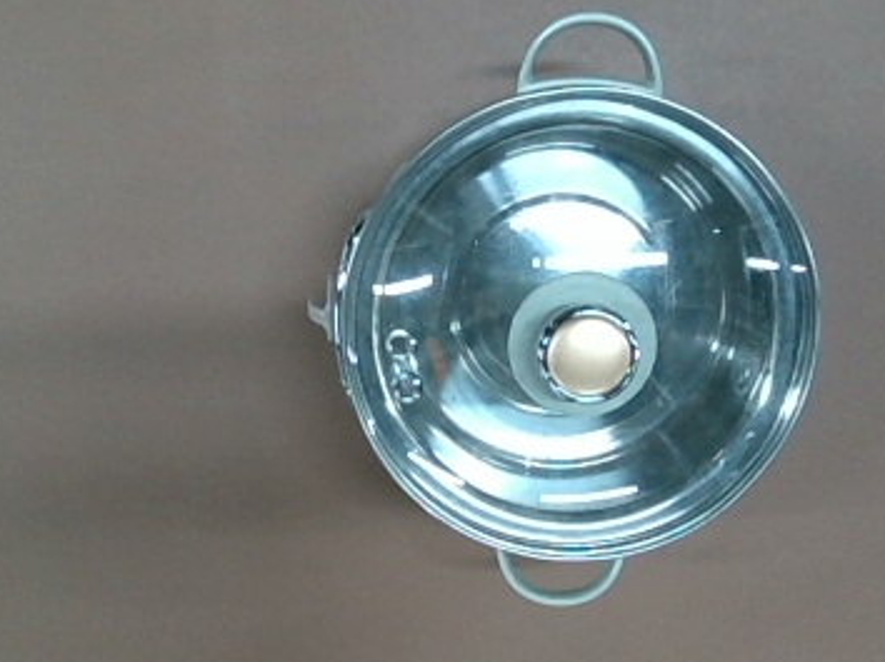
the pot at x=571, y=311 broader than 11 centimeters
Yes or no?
yes
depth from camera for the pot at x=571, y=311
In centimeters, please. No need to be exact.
about 44 centimeters
